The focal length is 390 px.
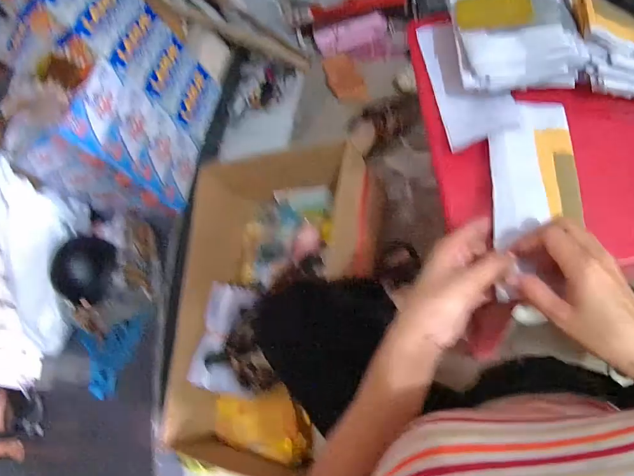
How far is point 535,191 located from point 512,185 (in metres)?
0.024

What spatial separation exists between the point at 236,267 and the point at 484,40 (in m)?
0.916

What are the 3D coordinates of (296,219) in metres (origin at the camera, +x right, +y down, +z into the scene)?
(-0.055, -0.050, 1.060)

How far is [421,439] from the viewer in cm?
23.4

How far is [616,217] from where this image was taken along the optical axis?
34.4cm

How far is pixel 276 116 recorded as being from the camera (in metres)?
1.284

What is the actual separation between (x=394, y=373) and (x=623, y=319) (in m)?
0.191

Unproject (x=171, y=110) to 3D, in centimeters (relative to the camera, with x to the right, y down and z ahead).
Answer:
(-45.5, -38.7, 109.6)

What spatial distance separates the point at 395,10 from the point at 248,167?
74.0 centimetres

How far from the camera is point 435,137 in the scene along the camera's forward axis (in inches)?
17.05

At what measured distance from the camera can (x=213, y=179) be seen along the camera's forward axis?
1.302m

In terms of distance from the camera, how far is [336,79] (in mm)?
1175

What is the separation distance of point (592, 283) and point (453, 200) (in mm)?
196

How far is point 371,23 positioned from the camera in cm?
121.8

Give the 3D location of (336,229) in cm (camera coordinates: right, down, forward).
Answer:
(3.8, -1.6, 77.2)

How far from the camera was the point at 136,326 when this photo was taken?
105.7 cm

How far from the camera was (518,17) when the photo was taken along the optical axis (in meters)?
0.365

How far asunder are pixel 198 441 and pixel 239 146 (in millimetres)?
924
